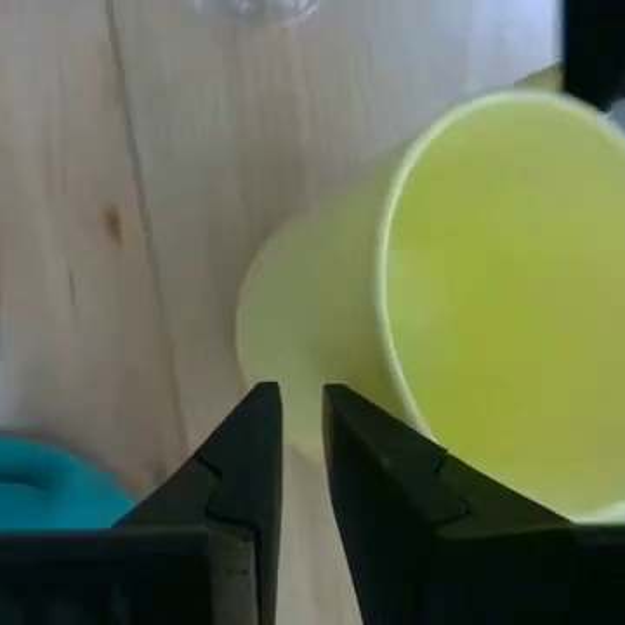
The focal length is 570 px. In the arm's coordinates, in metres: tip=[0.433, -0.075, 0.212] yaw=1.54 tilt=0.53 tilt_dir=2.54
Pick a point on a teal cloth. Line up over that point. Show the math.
Teal cloth: pixel (14, 486)
Spot straight below the gripper: (160, 374)
Offset right in the picture: about -0.072 m
Offset up in the picture: about -0.049 m
Picture right, in the arm's axes = (cos(yaw), sin(yaw)) = (cos(1.54), sin(1.54)) = (0.031, 1.000)
Picture up, in the arm's axes = (-sin(yaw), cos(yaw)) = (-1.000, 0.031)
Move = offset right * picture right + offset up * picture up = -0.072 * (0.031, 1.000) + (-0.049) * (-1.000, 0.031) = (0.047, -0.074) m
New position = tip + move = (0.433, -0.075) + (0.047, -0.074) = (0.480, -0.149) m
Distance to move = sqrt(0.047^2 + (-0.074)^2) = 0.088 m
Lined up to begin with (within 0.02 m)? 0.088 >= 0.02, so no
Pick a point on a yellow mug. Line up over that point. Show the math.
Yellow mug: pixel (481, 292)
Spot straight below the gripper: (160, 374)
Offset right in the picture: about 0.064 m
Offset up in the picture: about 0.028 m
Picture right, in the arm's axes = (cos(yaw), sin(yaw)) = (cos(1.54), sin(1.54)) = (0.031, 1.000)
Picture up, in the arm's axes = (-sin(yaw), cos(yaw)) = (-1.000, 0.031)
Move = offset right * picture right + offset up * picture up = 0.064 * (0.031, 1.000) + 0.028 * (-1.000, 0.031) = (-0.026, 0.065) m
New position = tip + move = (0.433, -0.075) + (-0.026, 0.065) = (0.407, -0.010) m
Distance to move = sqrt((-0.026)^2 + 0.065^2) = 0.070 m
Lined up to begin with (within 0.02 m)? 0.070 >= 0.02, so no
